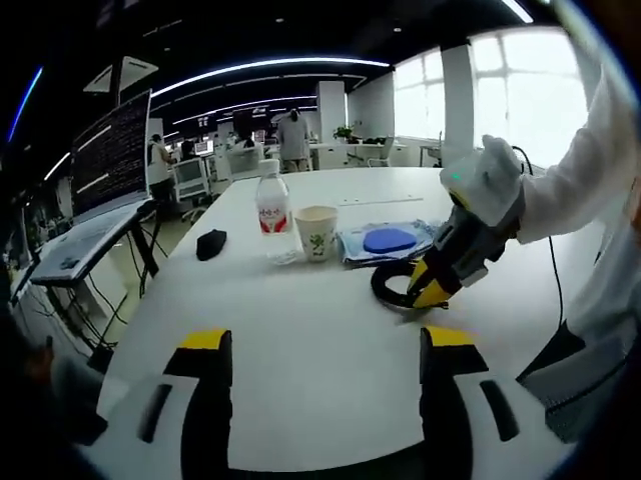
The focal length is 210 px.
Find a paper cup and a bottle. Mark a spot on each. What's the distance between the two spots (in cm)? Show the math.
Paper cup: pixel (310, 222), depth ≈ 32.2 cm
Bottle: pixel (272, 194), depth ≈ 30.5 cm
Difference across the image ≈ 7.0 cm
Depth difference = 32.2 − 30.5 = 1.7 cm
Total distance = √(difference across the image² + depth difference²) = √(7.0² + 1.7²) = 7.2 cm
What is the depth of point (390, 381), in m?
0.17
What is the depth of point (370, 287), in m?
0.30
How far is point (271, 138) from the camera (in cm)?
313.6
